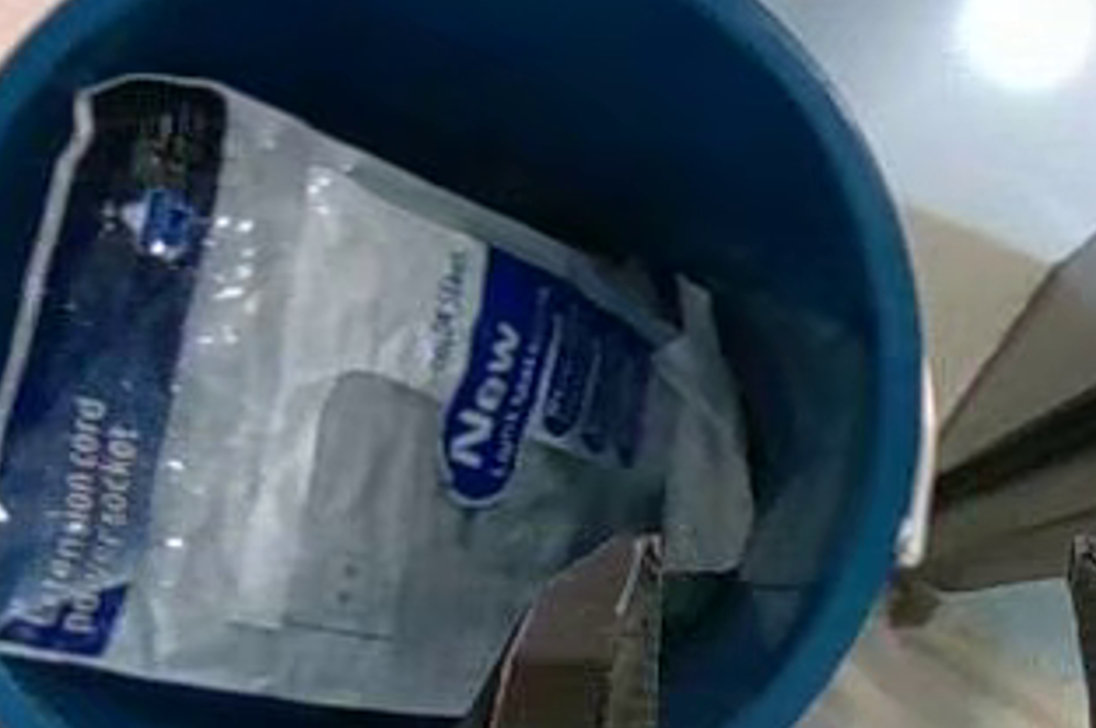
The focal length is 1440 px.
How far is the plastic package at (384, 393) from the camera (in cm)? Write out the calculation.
True size ~ 18.1 cm
Opposite edges: (317, 703), (430, 187)
Size in the image = sqrt((430 - 317)**2 + (703 - 187)**2) = 528 px
Distance from the camera = focal length * true size / size in the image = 1440 * 18.1 / 528 = 49.4 cm
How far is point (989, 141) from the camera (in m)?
0.737
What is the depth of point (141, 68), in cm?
44.3
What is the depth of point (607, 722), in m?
0.087
